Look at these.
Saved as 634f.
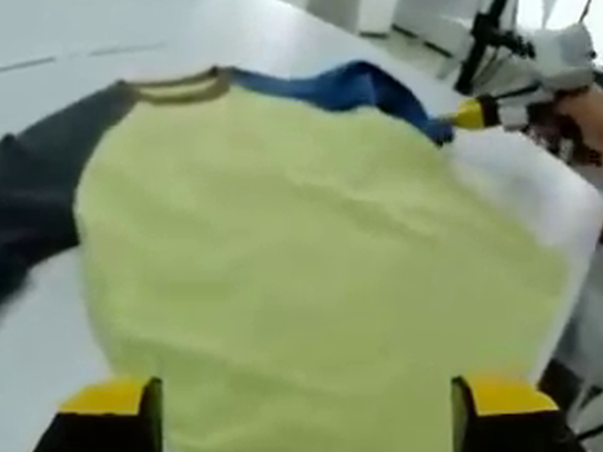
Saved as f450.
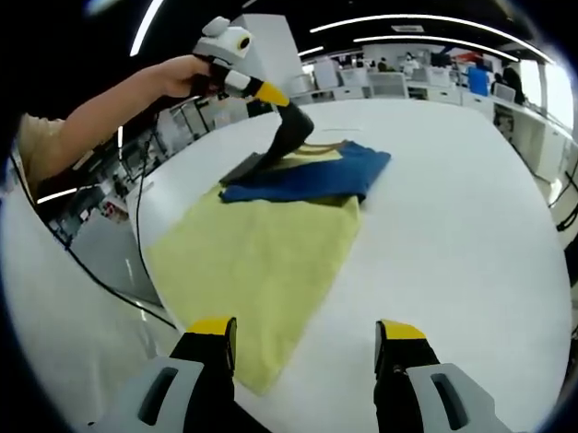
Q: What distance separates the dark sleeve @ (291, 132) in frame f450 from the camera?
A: 280 millimetres
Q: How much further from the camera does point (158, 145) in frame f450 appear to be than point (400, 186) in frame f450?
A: 3898 millimetres
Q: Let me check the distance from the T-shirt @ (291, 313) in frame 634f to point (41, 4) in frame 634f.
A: 771 millimetres
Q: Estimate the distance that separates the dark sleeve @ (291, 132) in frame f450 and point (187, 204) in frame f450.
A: 300 millimetres
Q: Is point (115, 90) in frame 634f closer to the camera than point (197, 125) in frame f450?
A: yes
